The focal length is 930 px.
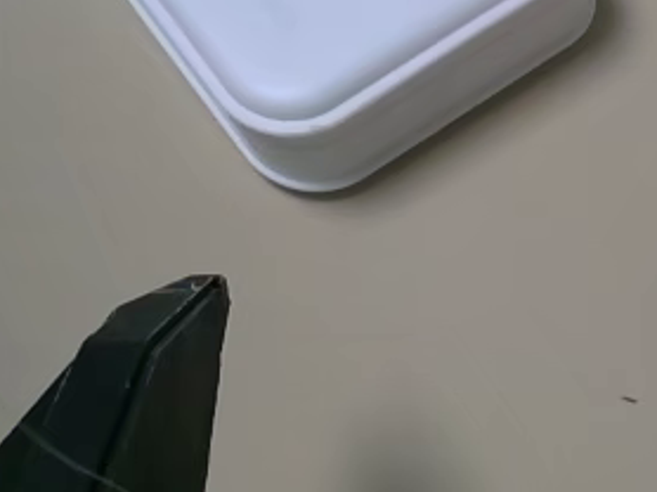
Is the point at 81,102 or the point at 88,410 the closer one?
the point at 88,410

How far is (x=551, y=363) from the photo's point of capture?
17.3cm

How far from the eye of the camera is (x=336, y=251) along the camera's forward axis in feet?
0.629

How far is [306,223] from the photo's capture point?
0.196m

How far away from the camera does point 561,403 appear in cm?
16.9

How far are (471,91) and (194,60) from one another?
5.7 centimetres

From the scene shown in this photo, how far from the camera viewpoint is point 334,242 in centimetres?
19.3

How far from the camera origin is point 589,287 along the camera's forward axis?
178 millimetres

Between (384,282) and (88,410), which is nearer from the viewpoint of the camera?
(88,410)

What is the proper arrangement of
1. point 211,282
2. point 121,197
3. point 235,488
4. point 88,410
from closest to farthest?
point 88,410
point 211,282
point 235,488
point 121,197

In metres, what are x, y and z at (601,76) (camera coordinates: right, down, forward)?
(0.060, -0.037, 0.200)

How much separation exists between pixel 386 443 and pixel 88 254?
7.6 centimetres

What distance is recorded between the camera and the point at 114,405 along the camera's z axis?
94mm

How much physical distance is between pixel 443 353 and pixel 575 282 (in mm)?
30

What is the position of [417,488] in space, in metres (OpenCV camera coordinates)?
(0.016, 0.044, 0.167)

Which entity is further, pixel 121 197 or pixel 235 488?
pixel 121 197

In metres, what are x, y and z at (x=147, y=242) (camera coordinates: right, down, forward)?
(-0.037, -0.001, 0.200)

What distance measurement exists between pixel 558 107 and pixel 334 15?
5.3 centimetres

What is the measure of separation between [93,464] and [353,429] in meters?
0.093

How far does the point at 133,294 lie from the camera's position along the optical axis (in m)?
0.195

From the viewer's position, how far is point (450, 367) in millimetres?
176

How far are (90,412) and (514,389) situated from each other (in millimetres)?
99

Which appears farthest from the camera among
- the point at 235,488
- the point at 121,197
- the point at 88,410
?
the point at 121,197
